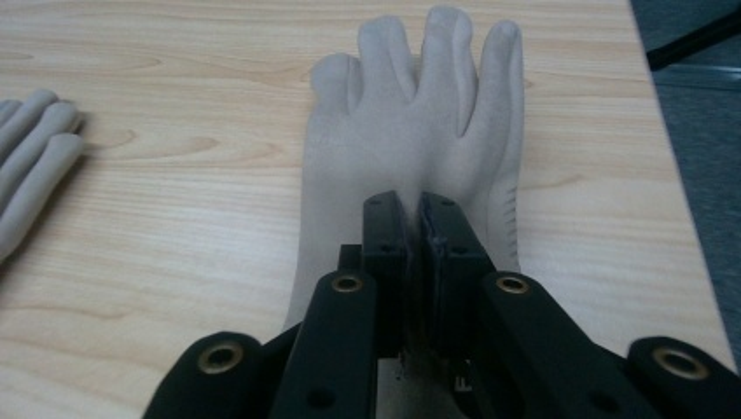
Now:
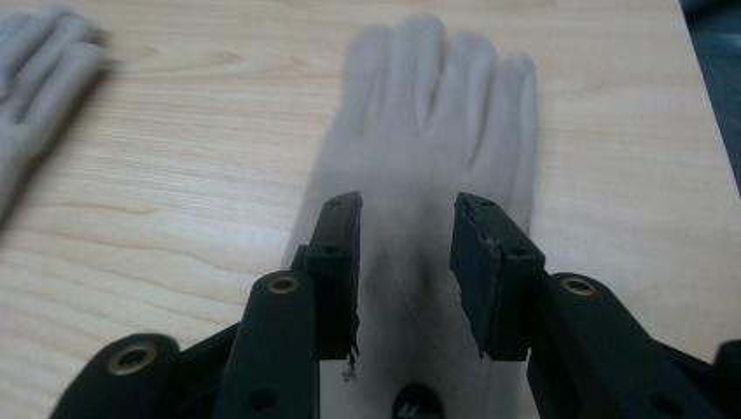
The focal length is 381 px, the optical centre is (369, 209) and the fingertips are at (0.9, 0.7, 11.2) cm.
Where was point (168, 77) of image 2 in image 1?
[147, 165]
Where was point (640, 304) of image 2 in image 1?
out of view
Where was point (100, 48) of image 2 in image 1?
[82, 138]
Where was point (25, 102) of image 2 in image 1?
[3, 202]
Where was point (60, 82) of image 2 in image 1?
[38, 179]
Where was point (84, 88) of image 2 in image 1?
[63, 178]
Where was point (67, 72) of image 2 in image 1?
[46, 167]
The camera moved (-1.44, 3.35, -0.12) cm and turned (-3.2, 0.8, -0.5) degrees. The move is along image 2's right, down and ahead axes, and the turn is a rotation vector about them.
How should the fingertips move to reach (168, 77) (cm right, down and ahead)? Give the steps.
In image 1: (147, 165)
Lens distortion: small
Without the rotation = (147, 165) rotated by (3.2, -0.8, 0.5) degrees = (138, 141)
Parallax in y = 141 - 77 = 64 px
Pixels from centre = 141 - 209 = -68 px
Depth = (focal length * move down - pixels from centre * move ahead) / parallax = (381 * 3.35 - (-68) * (-0.12)) / 64 = (1276.35 - 8.16) / 64 = 1268.19 / 64 = 19.8 cm
Right of the camera = (x - centre x) * depth / focal length = (168 - 369) * 19.8 / 381 = -10.4 cm
Down from the camera = (y - centre y) * depth / focal length = (77 - 209) * 19.8 / 381 = -6.9 cm
From the fingertips = (right, down, depth) - fingertips = (-10.4, -6.9, 19.8) - (0.9, 0.7, 11.2) = (-11.3, -7.6, 8.6) cm
Would closing now pinch that exact spot? no
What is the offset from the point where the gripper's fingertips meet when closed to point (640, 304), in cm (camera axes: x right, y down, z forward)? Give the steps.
In image 1: out of view, so can't triangulate
Estimated depth ≈ 12.7 cm
Right of the camera = (x - centre x) * depth / focal length = (640 - 369) * 12.7 / 381 = 9.0 cm
Down from the camera = (y - centre y) * depth / focal length = (304 - 209) * 12.7 / 381 = 3.2 cm
From the fingertips = (right, down, depth) - fingertips = (9.0, 3.2, 12.7) - (0.9, 0.7, 11.2) = (8.1, 2.5, 1.5) cm
Would closing now pinch that exact spot? no
